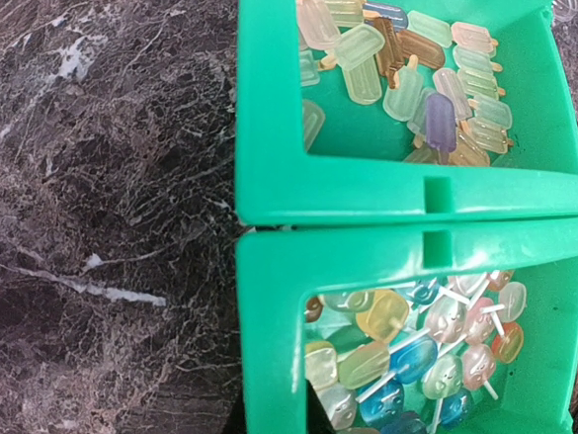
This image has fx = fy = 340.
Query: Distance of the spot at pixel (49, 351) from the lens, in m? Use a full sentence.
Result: The spot at pixel (49, 351) appears at a camera distance of 0.139m.
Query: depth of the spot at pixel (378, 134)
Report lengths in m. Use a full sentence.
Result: In this image, the depth of the spot at pixel (378, 134) is roughly 0.138m.
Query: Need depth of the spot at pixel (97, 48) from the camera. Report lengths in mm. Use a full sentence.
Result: The spot at pixel (97, 48) sits 151mm from the camera.
